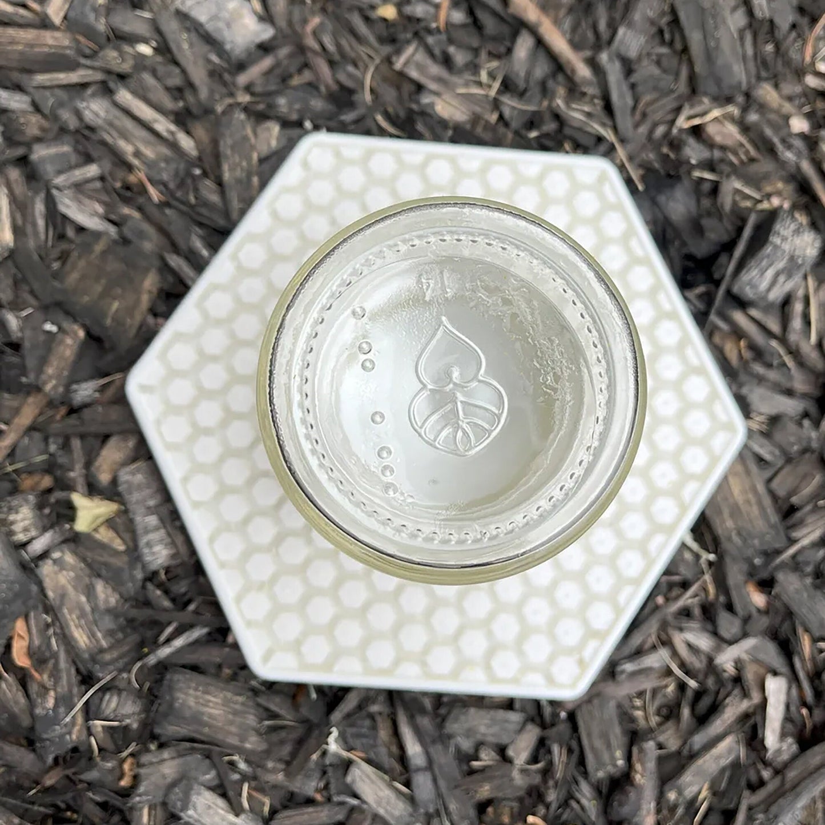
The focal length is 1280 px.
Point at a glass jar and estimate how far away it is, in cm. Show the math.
Pixel: (452, 392)
Opposite edges: (261, 365), (640, 415)
Size in pixels = √((640 − 261)² + (415 − 365)²) = 382 px
Actual size ≈ 7.3 cm
Depth = focal length × actual size / size in pixels = 1280 × 7.3 / 382 = 24.5 cm
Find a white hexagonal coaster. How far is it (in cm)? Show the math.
Pixel: (345, 594)
Opposite edges: (191, 292), (647, 589)
Size in pixels = √((647 − 191)² + (589 − 292)²) = 544 px
Actual size ≈ 10.7 cm
Depth = focal length × actual size / size in pixels = 1280 × 10.7 / 544 = 25.2 cm
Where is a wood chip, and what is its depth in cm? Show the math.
Pixel: (237, 161)
Opposite edges: (234, 107), (240, 218)
Size in pixels = √((240 − 234)² + (218 − 107)²) = 111 px
Actual size ≈ 2.3 cm
Depth = focal length × actual size / size in pixels = 1280 × 2.3 / 111 = 26.5 cm
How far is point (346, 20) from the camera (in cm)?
26.7
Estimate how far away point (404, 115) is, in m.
0.268
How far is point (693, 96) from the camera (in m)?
0.274
